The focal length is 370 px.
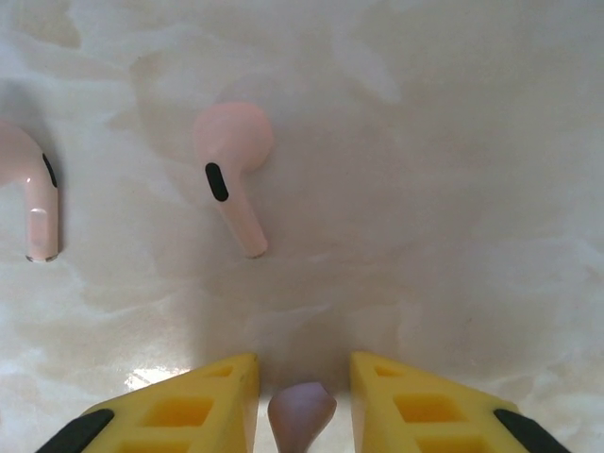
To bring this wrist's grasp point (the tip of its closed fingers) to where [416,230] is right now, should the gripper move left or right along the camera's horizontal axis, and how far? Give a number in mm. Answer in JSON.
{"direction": "right", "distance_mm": 26}

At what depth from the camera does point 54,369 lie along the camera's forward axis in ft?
0.310

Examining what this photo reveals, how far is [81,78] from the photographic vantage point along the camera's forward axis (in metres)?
0.080

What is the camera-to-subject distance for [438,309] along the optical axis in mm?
90

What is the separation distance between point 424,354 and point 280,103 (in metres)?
0.069

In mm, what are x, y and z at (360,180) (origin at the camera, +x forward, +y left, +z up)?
(84, -13, 11)

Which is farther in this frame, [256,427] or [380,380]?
[256,427]

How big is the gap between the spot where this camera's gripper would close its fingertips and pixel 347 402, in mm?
15

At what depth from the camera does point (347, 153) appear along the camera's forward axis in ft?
0.272

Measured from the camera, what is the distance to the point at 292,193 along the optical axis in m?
0.085

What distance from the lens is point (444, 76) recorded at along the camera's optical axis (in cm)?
7.9

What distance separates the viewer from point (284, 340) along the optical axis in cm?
9.2

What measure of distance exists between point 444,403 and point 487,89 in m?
0.065

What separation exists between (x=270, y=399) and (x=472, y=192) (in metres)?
0.071

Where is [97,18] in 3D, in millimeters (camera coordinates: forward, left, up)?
(78, 43, 45)

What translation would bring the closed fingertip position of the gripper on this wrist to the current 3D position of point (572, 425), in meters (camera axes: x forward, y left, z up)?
(0.002, -0.070, -0.015)

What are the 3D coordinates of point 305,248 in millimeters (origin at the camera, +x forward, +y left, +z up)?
(87, -1, -4)

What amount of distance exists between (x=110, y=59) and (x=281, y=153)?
0.042 meters

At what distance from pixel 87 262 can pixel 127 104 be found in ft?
0.127

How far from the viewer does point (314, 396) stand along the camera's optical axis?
0.287 feet

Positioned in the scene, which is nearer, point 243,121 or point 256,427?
point 243,121

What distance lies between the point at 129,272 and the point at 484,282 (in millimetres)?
85

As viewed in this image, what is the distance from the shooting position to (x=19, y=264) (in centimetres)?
8.9
